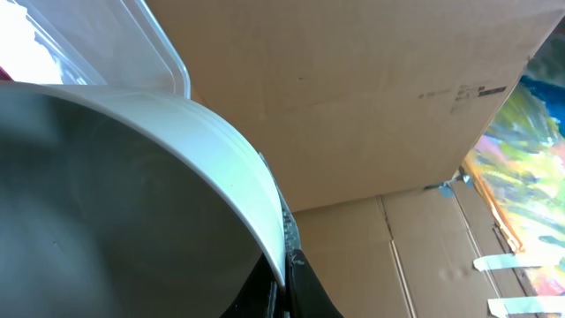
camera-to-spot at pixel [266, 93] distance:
67.0 centimeters
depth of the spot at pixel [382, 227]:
113.7 centimeters
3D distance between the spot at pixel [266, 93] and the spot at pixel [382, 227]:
76.6 centimeters
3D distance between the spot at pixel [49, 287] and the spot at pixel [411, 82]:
74.1 centimeters
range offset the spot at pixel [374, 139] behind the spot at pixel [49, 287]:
74.1 centimeters
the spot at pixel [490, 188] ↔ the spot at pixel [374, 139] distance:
66.6 centimeters
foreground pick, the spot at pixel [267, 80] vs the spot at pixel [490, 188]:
The spot at pixel [267, 80]
